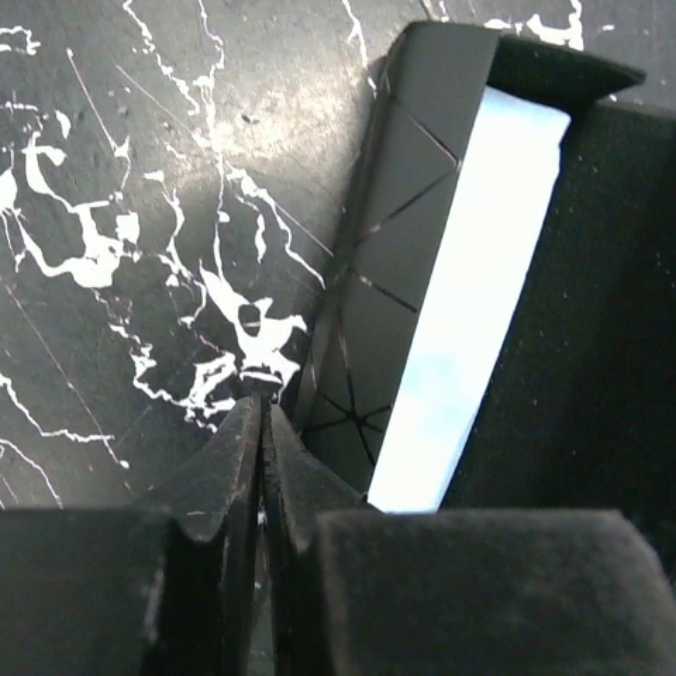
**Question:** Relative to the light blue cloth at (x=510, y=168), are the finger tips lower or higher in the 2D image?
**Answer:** lower

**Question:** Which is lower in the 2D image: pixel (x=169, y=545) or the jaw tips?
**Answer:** pixel (x=169, y=545)

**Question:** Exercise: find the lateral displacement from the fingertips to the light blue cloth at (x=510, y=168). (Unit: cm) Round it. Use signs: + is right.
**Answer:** +6

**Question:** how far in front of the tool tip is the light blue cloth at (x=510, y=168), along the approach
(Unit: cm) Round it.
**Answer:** 5

